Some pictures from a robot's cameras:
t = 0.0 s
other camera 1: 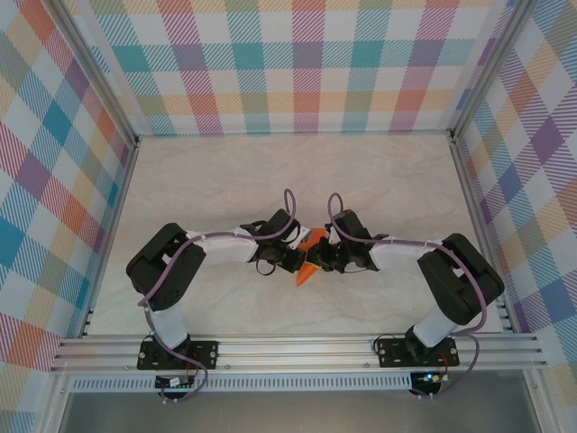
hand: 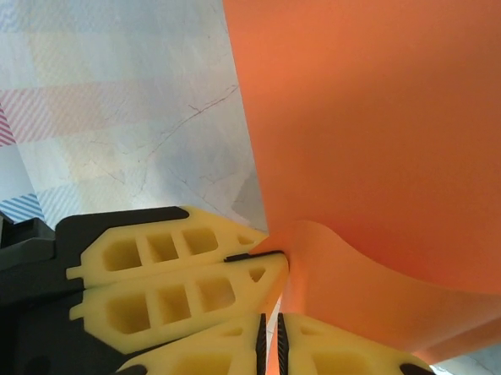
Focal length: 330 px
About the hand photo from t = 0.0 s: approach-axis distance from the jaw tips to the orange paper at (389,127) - 0.01 m
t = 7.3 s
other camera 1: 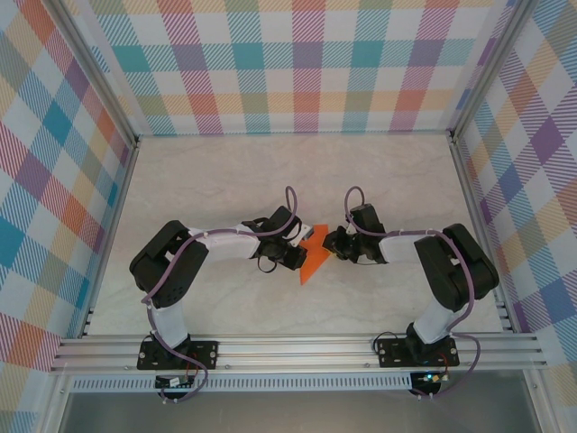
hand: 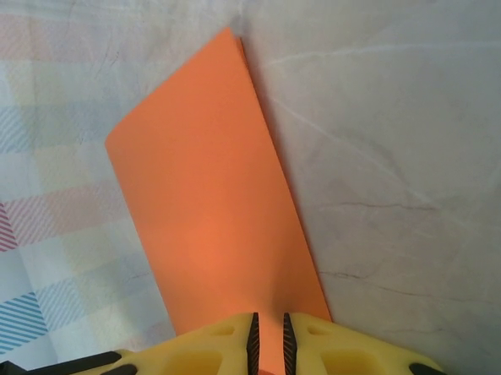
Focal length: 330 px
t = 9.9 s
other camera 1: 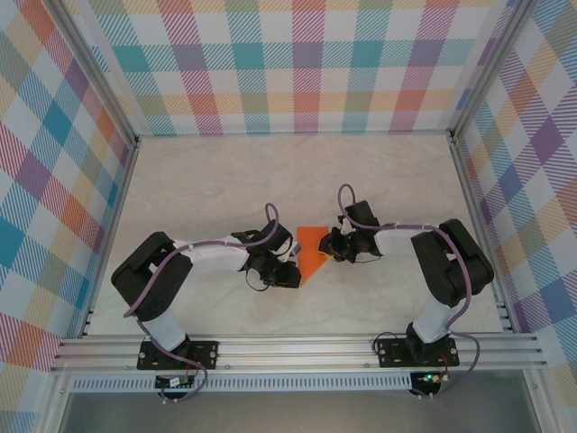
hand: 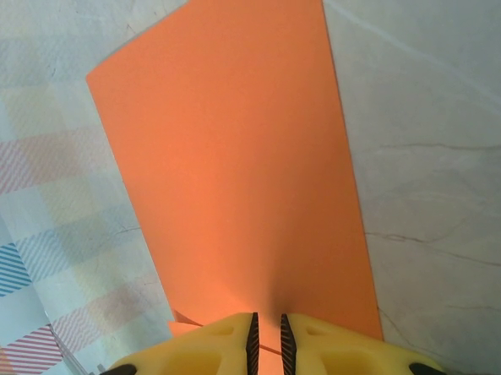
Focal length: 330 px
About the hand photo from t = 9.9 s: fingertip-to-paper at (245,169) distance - 0.05 m
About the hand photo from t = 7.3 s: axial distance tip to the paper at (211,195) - 0.03 m
